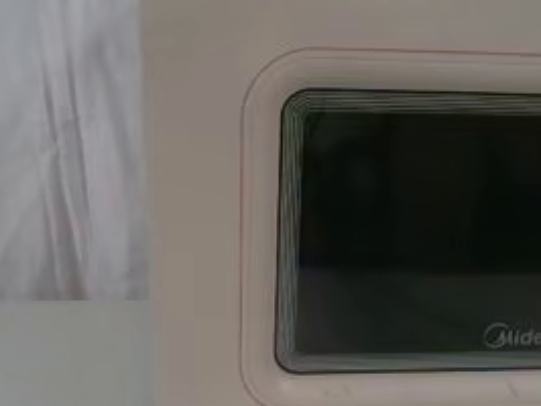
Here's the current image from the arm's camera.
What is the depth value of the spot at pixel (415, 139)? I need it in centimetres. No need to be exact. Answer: ~33 cm
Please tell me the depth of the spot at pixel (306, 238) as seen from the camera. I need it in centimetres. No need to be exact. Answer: ~34 cm
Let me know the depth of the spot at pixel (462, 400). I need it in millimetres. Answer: ~364 mm
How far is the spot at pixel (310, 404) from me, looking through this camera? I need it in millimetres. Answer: ~358 mm
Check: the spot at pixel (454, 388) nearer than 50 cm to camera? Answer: yep
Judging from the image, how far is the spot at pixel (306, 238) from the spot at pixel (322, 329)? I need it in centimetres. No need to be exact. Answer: ~4 cm
